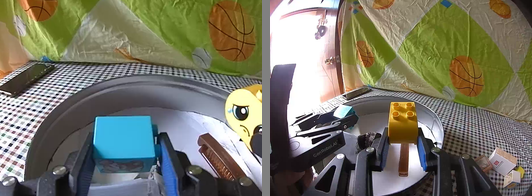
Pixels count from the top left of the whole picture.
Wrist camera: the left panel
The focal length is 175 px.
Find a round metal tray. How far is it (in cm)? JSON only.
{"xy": [64, 109], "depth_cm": 18.7}
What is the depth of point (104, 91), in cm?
23.5
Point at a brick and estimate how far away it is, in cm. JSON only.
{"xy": [257, 116], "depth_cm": 10.5}
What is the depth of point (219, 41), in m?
0.383
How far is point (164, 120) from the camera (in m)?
0.258
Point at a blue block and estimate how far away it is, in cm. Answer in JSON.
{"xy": [123, 139], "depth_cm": 10.6}
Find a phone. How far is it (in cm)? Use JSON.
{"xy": [26, 79], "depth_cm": 36.3}
